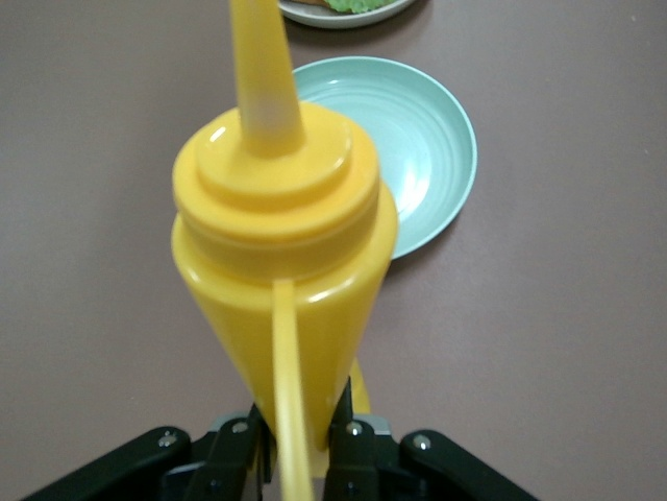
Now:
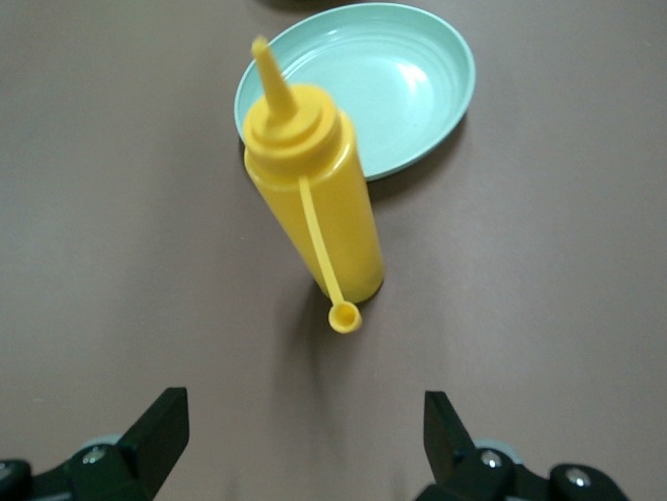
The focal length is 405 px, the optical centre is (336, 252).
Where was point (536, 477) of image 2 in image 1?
on the gripper
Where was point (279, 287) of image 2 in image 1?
hidden
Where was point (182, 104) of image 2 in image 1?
[168, 132]
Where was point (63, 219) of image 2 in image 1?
[27, 248]
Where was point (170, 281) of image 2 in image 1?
[140, 340]
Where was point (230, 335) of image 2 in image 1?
[199, 411]
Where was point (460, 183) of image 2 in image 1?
[447, 276]
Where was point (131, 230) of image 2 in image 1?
[102, 273]
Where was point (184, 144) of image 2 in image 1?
[167, 181]
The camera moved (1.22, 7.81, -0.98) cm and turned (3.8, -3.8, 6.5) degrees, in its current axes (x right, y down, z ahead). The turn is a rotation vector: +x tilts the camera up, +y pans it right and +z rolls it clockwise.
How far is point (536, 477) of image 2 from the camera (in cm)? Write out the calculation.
Match in image 1: it moves with the camera, so can't triangulate
Depth ≈ 10.4 cm
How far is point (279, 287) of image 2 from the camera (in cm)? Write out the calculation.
Match in image 1: hidden, so can't triangulate
Depth ≈ 29.2 cm
